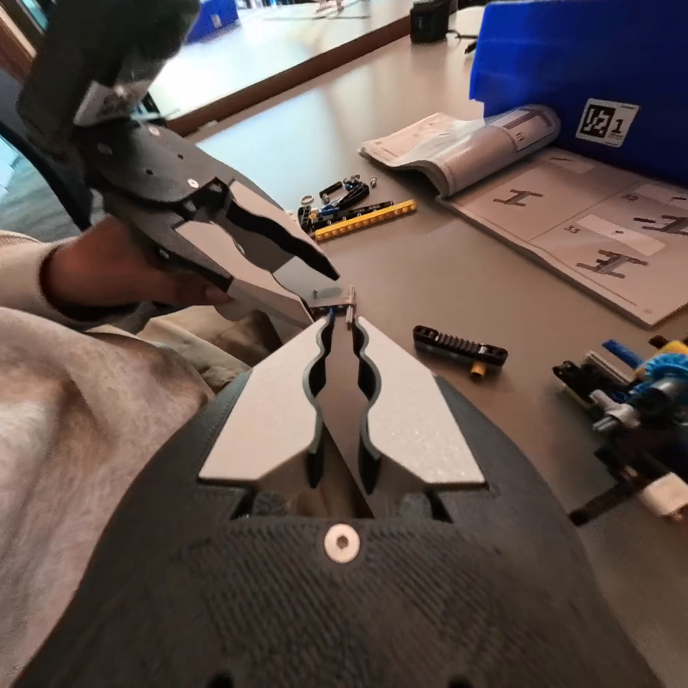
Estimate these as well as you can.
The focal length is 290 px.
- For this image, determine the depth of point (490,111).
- Depth: 32.7 centimetres.
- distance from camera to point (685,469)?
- 10.4 centimetres, roughly.
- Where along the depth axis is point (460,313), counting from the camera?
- Somewhere near 20.4 centimetres.
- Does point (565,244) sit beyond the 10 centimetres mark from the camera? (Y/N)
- Y
